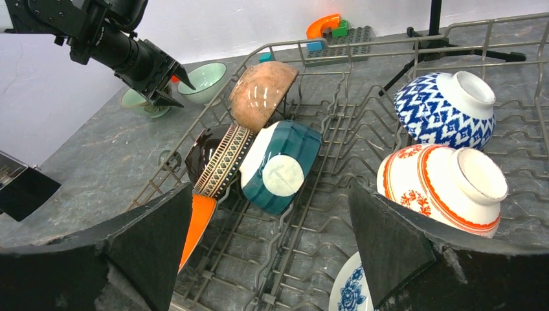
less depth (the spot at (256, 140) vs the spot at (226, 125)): spot at (256, 140)
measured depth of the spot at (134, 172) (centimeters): 52.3
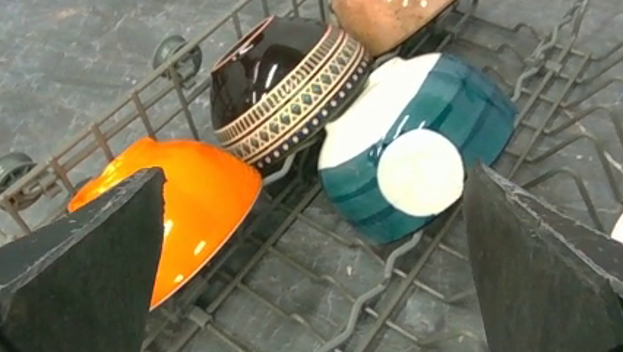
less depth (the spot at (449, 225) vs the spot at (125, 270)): spot at (125, 270)
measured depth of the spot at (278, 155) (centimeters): 35.6
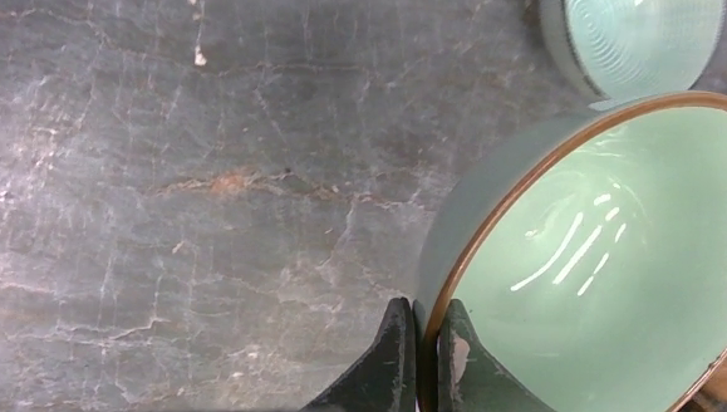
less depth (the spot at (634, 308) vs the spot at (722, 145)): spot at (722, 145)
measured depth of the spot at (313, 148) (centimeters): 27.6
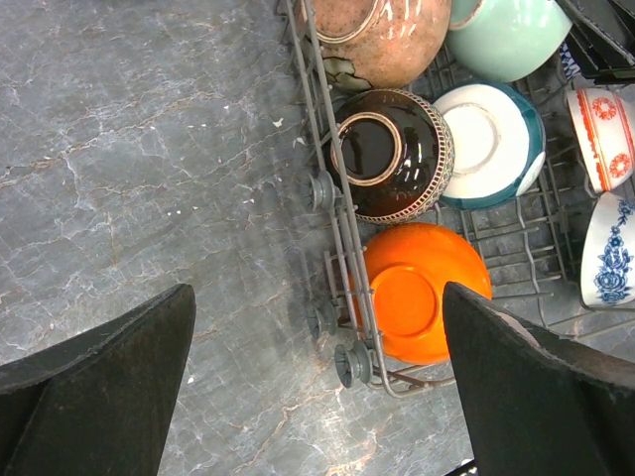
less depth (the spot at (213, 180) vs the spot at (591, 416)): spot at (591, 416)
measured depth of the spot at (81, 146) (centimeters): 33.0
